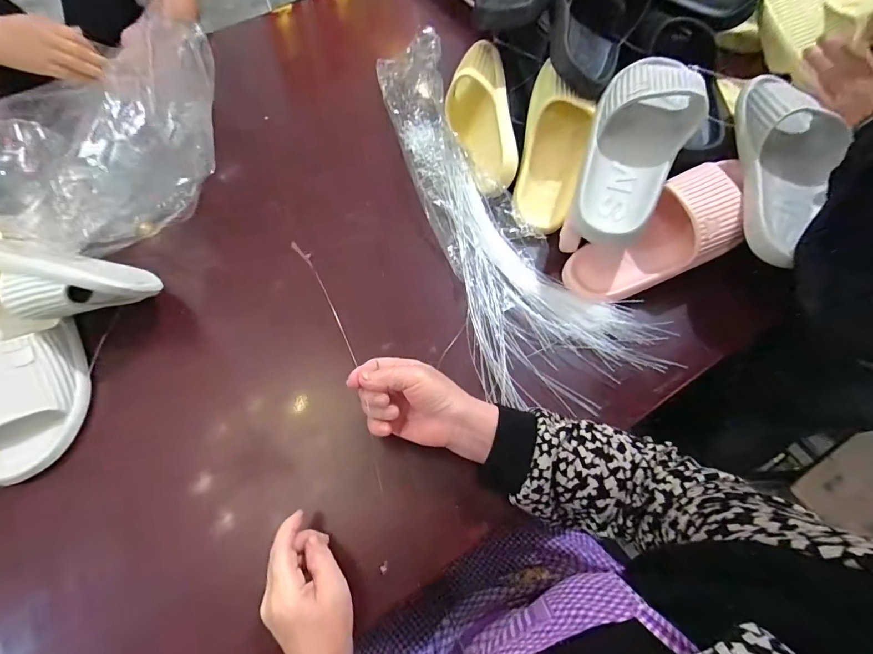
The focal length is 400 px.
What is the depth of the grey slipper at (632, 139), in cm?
46.7
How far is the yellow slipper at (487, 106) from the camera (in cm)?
57.9
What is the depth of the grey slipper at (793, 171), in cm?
45.8
